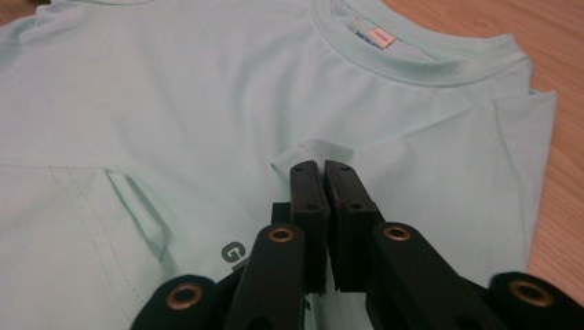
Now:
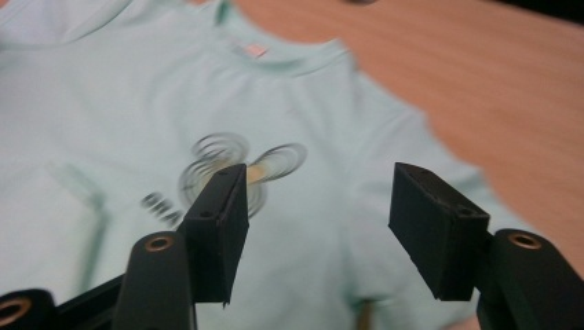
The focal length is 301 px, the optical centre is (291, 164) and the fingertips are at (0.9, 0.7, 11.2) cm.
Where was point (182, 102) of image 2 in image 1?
[281, 103]
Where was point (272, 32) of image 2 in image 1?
[403, 15]
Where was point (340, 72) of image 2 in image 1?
[508, 89]
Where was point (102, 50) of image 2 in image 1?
[186, 14]
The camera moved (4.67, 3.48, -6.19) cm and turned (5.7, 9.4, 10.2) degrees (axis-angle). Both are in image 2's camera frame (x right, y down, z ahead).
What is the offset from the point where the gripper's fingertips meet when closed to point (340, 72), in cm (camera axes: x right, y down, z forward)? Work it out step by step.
Match in image 1: (508, 89)
Lens distortion: small
Without the rotation = (508, 89) rotated by (-5.7, -9.4, -10.2) degrees = (425, 97)
Shift in x = 425 - 340 = 85 px
Pixels from centre = 425 - 291 = 134 px
Depth = (focal length * move right - pixels from centre * move ahead) / shift = (301 * 4.67 - 134 * (-6.19)) / 85 = (1405.67 - (-829.46)) / 85 = 2235.13 / 85 = 26.3 cm
Right of the camera ≈ 4.4 cm
Down from the camera ≈ -8.2 cm
From the fingertips = (right, down, depth) - fingertips = (4.4, -8.2, 26.3) - (0.9, 0.7, 11.2) = (3.5, -8.9, 15.1) cm
If I closed now, would that point be between the fingertips? no
